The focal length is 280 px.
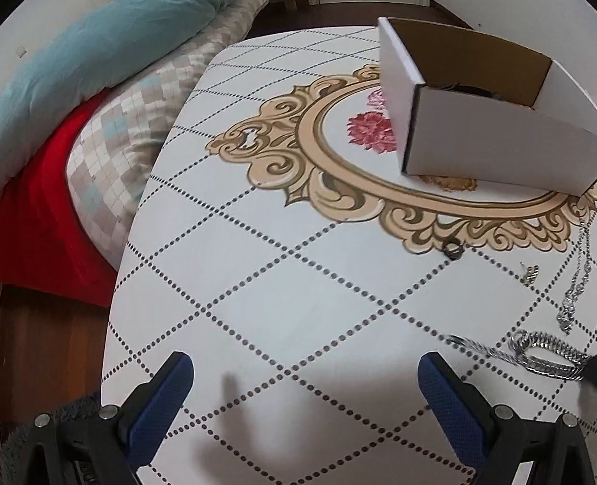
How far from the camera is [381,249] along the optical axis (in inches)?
5.75

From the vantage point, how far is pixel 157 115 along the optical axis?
0.897 feet

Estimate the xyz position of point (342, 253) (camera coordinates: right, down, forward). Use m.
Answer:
(0.024, 0.006, 0.149)

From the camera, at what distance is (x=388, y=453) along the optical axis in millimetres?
99

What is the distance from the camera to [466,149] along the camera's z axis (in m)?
0.13

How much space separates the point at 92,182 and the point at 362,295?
0.27 m

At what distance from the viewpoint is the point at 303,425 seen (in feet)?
0.37

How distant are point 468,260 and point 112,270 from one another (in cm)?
35.6

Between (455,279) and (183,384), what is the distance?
5.65 inches

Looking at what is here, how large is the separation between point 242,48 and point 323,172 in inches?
10.66

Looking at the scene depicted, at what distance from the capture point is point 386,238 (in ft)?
0.49

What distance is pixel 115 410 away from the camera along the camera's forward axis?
58 mm

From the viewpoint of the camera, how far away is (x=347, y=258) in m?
0.15

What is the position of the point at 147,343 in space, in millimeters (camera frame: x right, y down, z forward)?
(-97, 61, 146)

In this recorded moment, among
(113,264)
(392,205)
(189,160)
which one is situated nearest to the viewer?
(392,205)

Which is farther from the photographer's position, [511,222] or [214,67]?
[214,67]

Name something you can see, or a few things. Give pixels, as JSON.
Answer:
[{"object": "teal duvet", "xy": [70, 78]}]

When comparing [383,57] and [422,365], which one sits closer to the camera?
[422,365]
